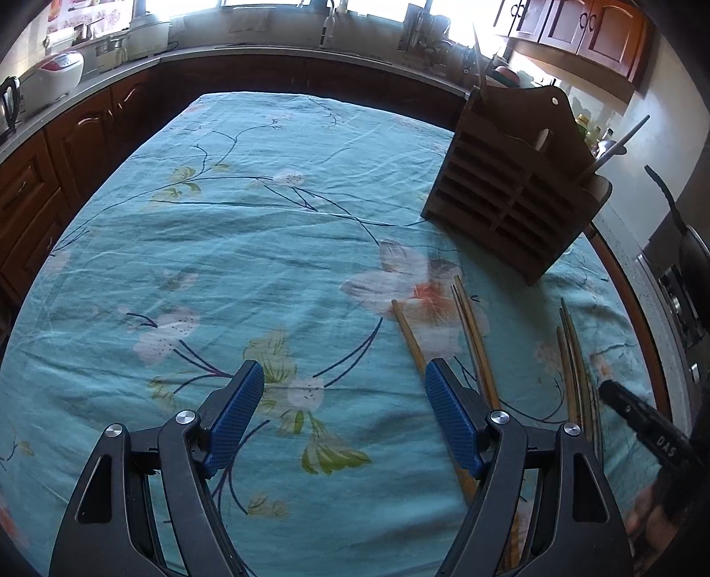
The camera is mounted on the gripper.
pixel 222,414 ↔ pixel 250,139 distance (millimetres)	321
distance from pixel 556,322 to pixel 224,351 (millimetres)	289
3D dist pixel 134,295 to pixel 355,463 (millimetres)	168
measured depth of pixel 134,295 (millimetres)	143
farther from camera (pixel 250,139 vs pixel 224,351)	pixel 250,139
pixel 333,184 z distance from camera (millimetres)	254
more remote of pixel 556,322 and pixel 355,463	pixel 556,322
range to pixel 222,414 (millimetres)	75
